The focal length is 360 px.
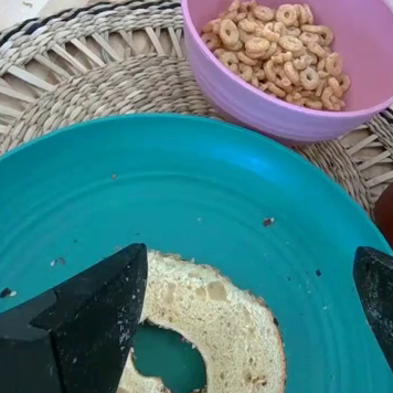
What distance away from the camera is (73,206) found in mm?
205

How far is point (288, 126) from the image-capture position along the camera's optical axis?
19.8cm

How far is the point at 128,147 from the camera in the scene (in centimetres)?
21.1

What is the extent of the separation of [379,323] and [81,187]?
0.549 ft

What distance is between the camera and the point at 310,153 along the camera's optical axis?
26.1 centimetres

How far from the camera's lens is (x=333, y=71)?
0.829 feet

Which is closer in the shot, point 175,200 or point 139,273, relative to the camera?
point 139,273

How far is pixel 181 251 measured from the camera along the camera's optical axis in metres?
0.208

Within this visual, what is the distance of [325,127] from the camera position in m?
0.194

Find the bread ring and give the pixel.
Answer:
[205, 319]

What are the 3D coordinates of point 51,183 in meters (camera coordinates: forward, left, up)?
(0.200, 0.078, 0.007)

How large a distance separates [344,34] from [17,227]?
0.851 feet

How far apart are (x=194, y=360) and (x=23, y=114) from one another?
0.187 m

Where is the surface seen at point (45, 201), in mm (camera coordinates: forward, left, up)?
(200, 81, -3)

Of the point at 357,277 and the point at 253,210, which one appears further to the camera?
the point at 253,210

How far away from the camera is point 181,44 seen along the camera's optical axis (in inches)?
11.76

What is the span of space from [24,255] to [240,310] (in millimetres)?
115

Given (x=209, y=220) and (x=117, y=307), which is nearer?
(x=117, y=307)
